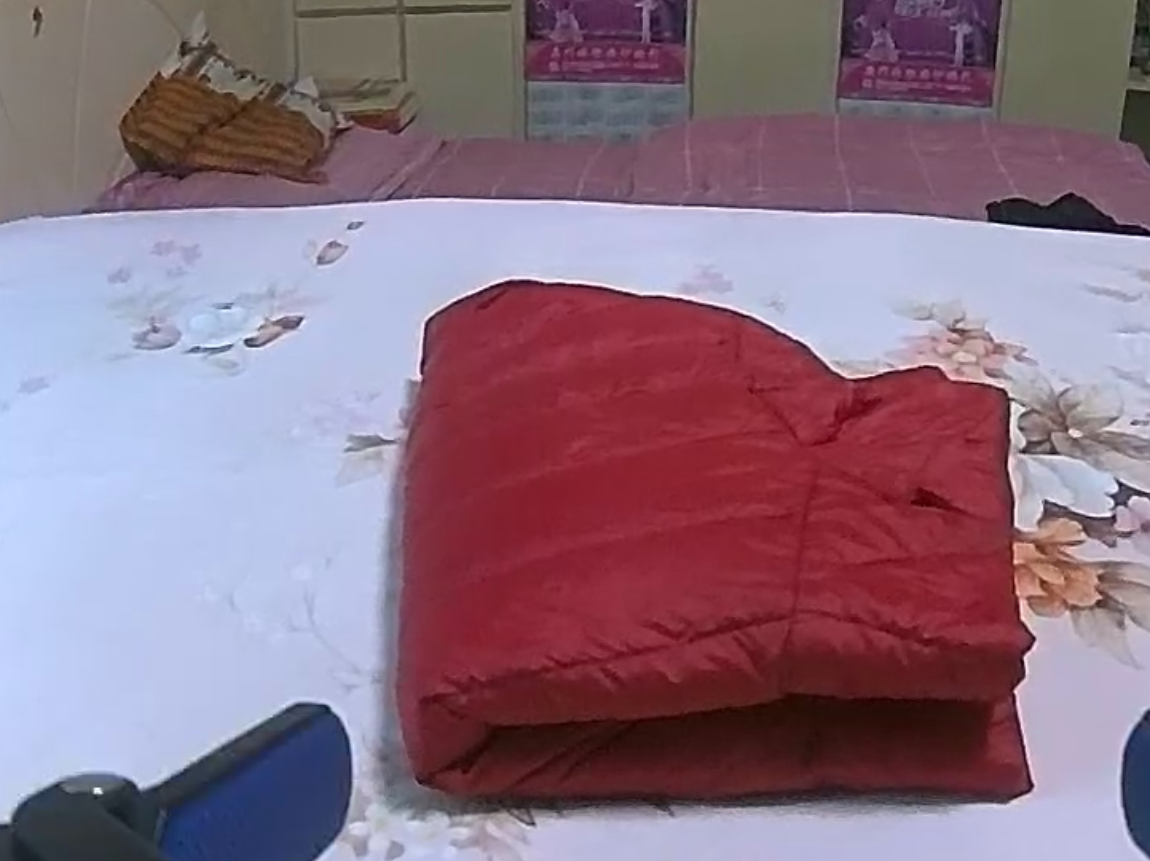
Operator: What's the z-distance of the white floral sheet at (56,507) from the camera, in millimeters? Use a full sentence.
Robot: The white floral sheet at (56,507) lies at roughly 522 millimeters from the camera.
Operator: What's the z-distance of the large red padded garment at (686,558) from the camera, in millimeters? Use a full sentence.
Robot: The large red padded garment at (686,558) lies at roughly 402 millimeters from the camera.
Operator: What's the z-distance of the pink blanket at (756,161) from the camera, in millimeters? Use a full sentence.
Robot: The pink blanket at (756,161) lies at roughly 2088 millimeters from the camera.
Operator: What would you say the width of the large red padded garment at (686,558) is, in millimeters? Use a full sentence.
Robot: The physical width of the large red padded garment at (686,558) comes out to 232 millimeters.
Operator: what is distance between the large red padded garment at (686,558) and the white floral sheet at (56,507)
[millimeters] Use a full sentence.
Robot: Going straight from the large red padded garment at (686,558) to the white floral sheet at (56,507) covers 345 millimeters.
